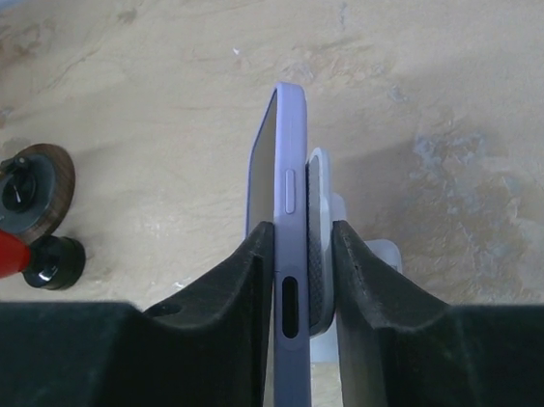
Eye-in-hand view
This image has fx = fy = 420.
- How far in the gripper's pointing direction does the phone at (318, 167) lie beyond the fingertips? No need to be exact. Write numbers in words.
- One centimetre.
